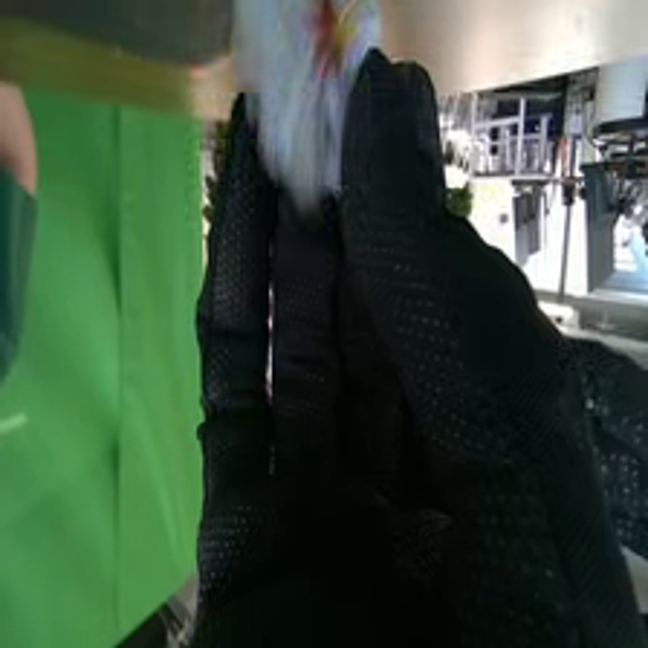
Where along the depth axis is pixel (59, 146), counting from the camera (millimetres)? 961
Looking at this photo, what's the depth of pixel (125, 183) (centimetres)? 110.9
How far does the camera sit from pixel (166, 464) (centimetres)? 129.2
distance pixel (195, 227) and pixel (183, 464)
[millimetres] 554
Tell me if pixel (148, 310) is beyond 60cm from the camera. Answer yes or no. Yes
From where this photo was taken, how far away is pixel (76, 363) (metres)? 1.041
